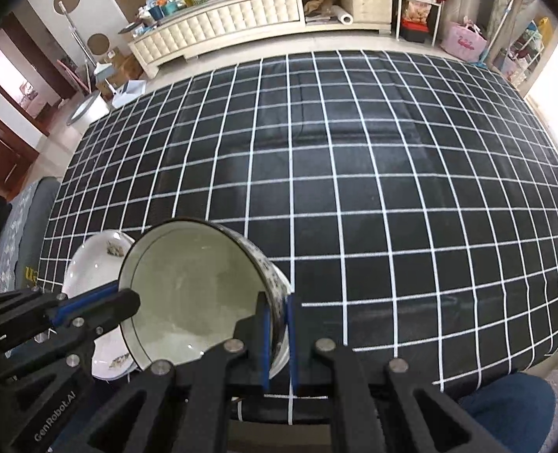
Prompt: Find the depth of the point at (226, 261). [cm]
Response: 15.0

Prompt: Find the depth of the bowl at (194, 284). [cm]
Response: 15.4

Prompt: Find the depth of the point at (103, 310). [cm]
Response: 10.6

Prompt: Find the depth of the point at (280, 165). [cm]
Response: 28.7

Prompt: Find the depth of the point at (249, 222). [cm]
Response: 26.5

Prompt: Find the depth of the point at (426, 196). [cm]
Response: 24.0

